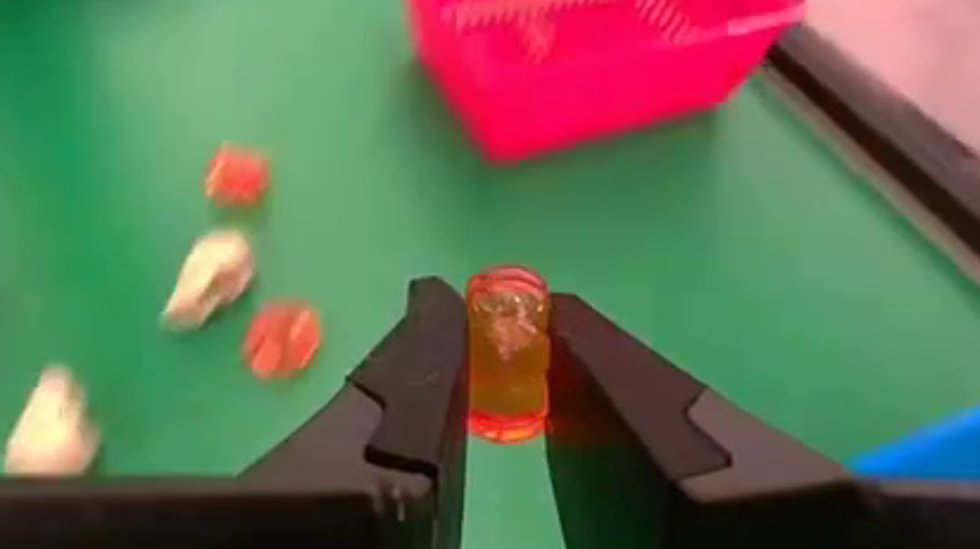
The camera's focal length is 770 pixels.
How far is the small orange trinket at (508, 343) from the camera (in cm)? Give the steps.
True size ≈ 2.2 cm
Edge pixels: (507, 267), (511, 443)
Size in the image = √((511 − 507)² + (443 − 267)²) = 176 px
Distance = focal length × true size ÷ size in the image = 770 × 2.2 ÷ 176 = 9.6 cm
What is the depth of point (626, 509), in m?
0.067
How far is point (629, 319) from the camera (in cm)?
28.0
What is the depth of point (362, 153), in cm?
33.0
